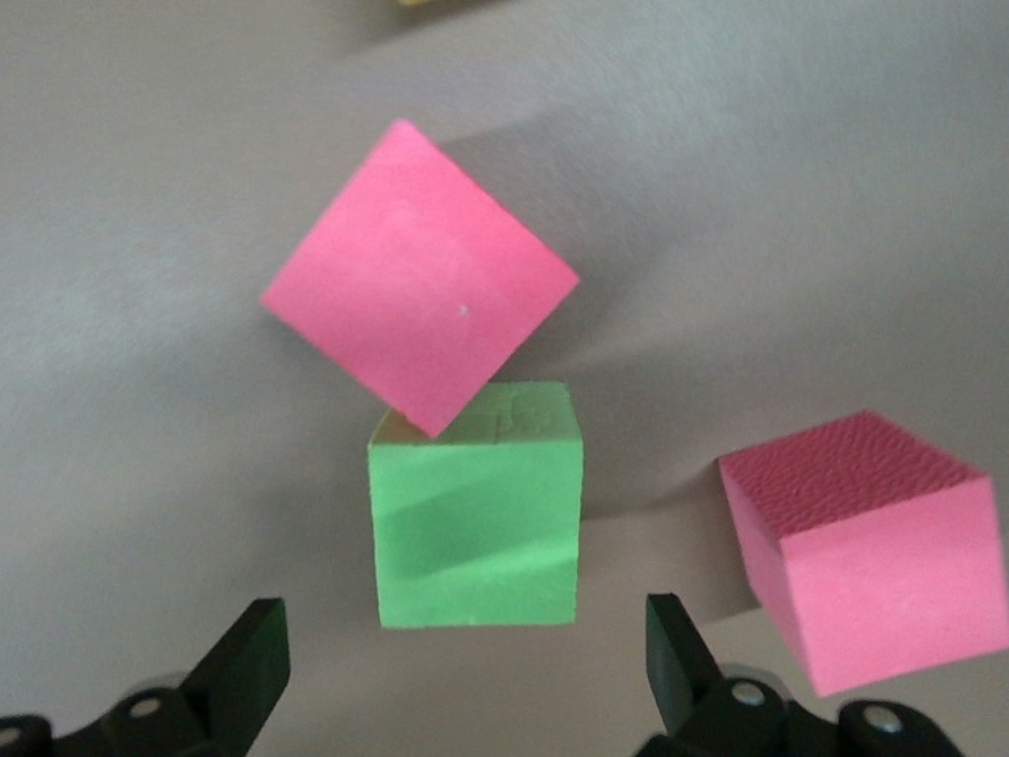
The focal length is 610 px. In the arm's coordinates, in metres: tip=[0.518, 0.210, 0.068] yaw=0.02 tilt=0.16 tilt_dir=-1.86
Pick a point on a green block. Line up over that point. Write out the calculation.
Green block: pixel (478, 503)
Going straight down, the gripper lands at: (472, 572)
Offset right in the picture ≈ 0.002 m
Offset up in the picture ≈ 0.022 m
Picture right, in the arm's axes = (cos(yaw), sin(yaw)) = (cos(0.02), sin(0.02)) = (1.000, 0.020)
Picture up, in the arm's axes = (-sin(yaw), cos(yaw)) = (-0.020, 1.000)
Move = offset right × picture right + offset up × picture up = 0.002 × (1.000, 0.020) + 0.022 × (-0.020, 1.000) = (0.002, 0.022) m
New position = tip + move = (0.518, 0.210) + (0.002, 0.022) = (0.520, 0.232) m
Distance to move = √(0.002² + 0.022²) = 0.022 m
Lined up already (within 0.02 m)? 0.022 ≥ 0.02, so no
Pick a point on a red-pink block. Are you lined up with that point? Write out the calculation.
Red-pink block: pixel (867, 529)
Going straight down, the gripper lands at: (472, 572)
Offset right in the picture ≈ 0.113 m
Offset up in the picture ≈ 0.013 m
Picture right, in the arm's axes = (cos(yaw), sin(yaw)) = (cos(0.02), sin(0.02)) = (1.000, 0.020)
Picture up, in the arm's axes = (-sin(yaw), cos(yaw)) = (-0.020, 1.000)
Move = offset right × picture right + offset up × picture up = 0.113 × (1.000, 0.020) + 0.013 × (-0.020, 1.000) = (0.113, 0.015) m
New position = tip + move = (0.518, 0.210) + (0.113, 0.015) = (0.631, 0.225) m
Distance to move = √(0.113² + 0.015²) = 0.114 m
Lined up (within 0.02 m)? 0.114 ≥ 0.02, so no
